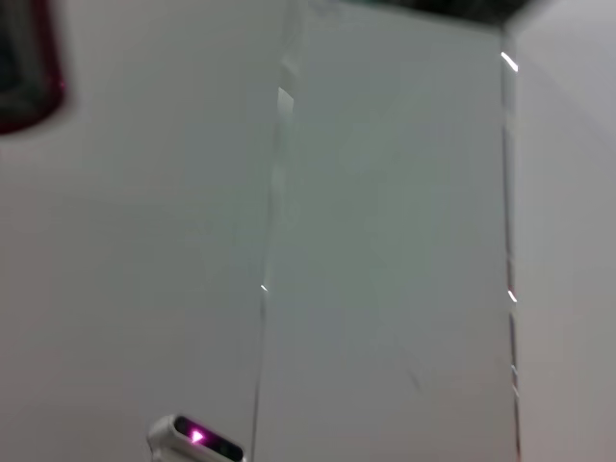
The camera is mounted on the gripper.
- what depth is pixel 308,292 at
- About 81.9 cm.
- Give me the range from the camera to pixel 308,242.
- The depth is 83.2 cm.
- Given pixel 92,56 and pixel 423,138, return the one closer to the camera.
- Going with pixel 92,56.
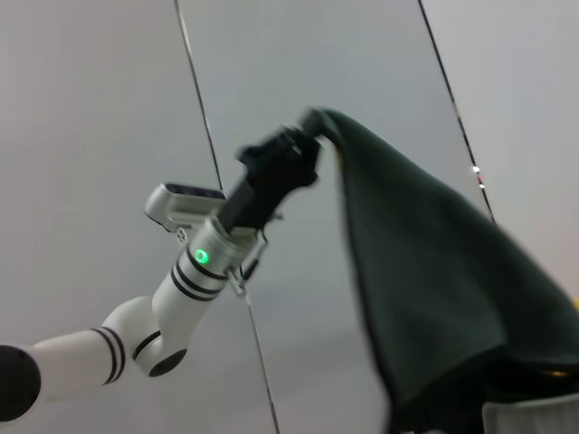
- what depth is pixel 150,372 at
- About 57.0 cm.
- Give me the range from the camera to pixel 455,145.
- The depth is 86.7 cm.
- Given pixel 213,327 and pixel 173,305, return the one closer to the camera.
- Going with pixel 173,305.
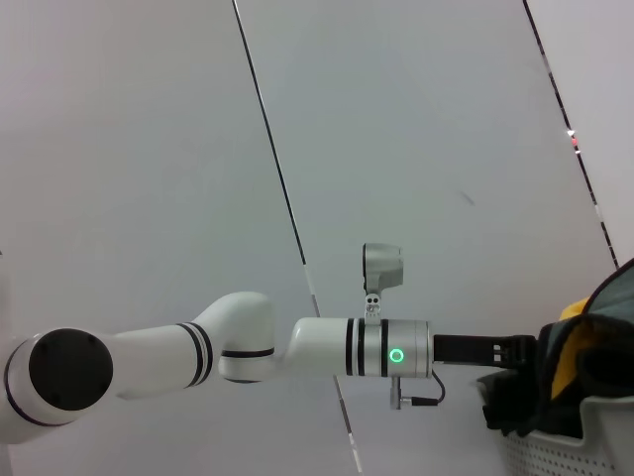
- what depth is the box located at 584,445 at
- About 47.2 cm.
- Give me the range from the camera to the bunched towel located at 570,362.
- The depth is 49.8 cm.
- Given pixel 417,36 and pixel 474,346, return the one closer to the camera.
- Going with pixel 474,346.
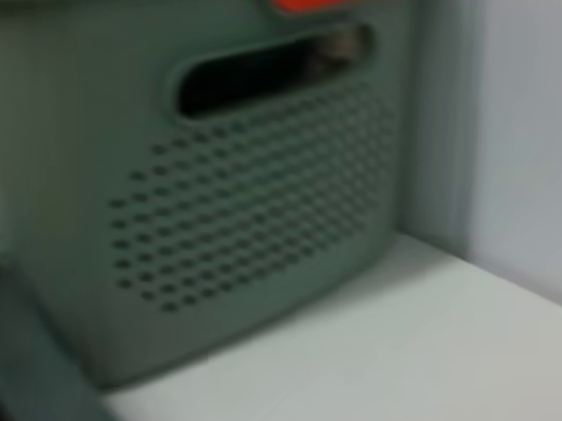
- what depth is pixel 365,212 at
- About 49.5 cm.
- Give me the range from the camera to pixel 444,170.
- The depth is 51.5 cm.
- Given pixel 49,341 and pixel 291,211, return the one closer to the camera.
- Going with pixel 49,341.
